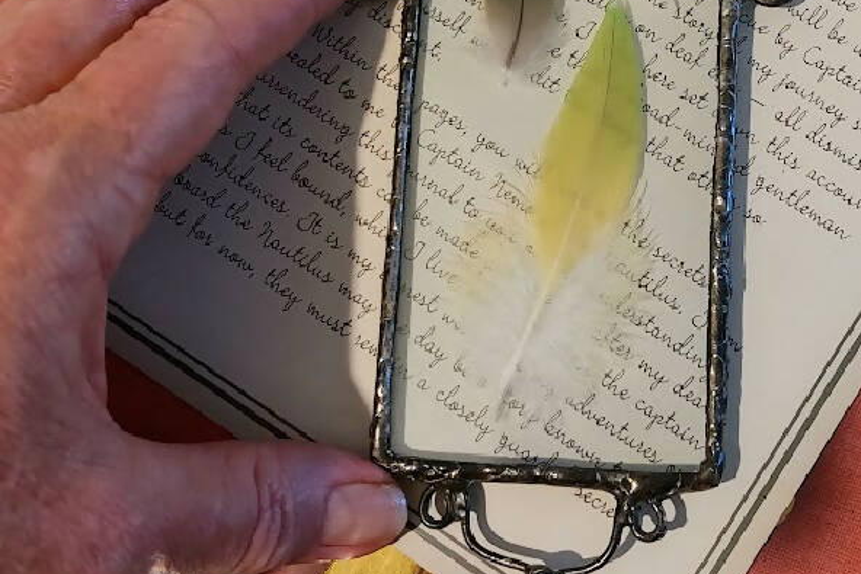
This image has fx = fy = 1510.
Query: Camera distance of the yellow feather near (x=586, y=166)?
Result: Around 305mm
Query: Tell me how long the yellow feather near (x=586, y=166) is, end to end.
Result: Around 84mm
